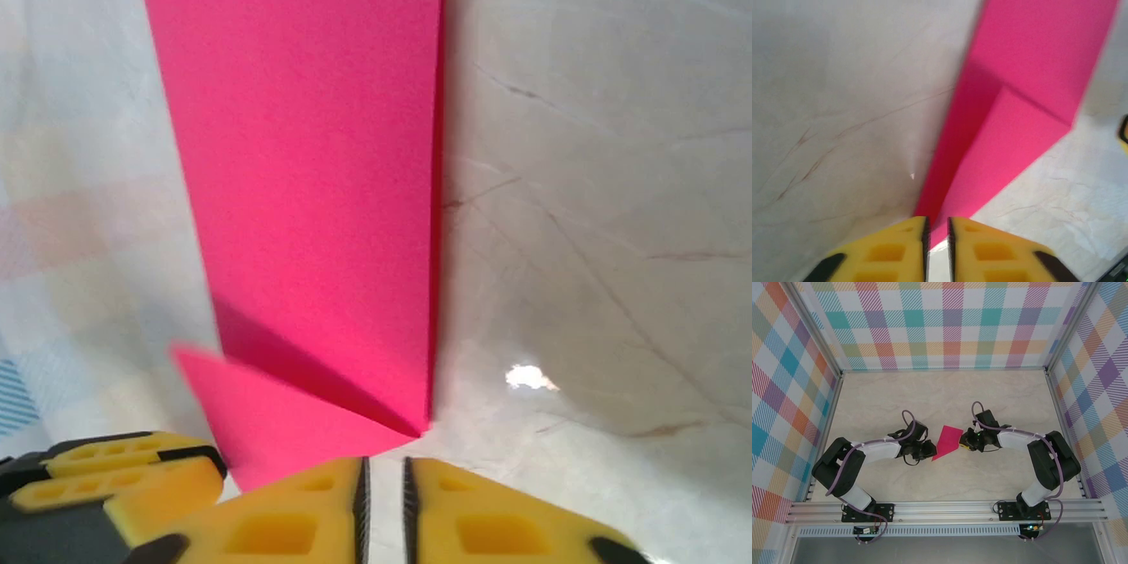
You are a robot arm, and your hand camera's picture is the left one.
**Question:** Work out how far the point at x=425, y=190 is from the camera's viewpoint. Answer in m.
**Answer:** 0.099 m

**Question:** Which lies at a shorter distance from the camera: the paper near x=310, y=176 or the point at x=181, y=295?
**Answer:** the paper near x=310, y=176

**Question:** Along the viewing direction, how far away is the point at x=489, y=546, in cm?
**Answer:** 7.1 cm

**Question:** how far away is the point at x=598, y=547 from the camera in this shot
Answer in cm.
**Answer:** 6.0 cm

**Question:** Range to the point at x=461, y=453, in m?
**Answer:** 0.120 m

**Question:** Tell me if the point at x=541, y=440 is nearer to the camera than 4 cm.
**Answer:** nope

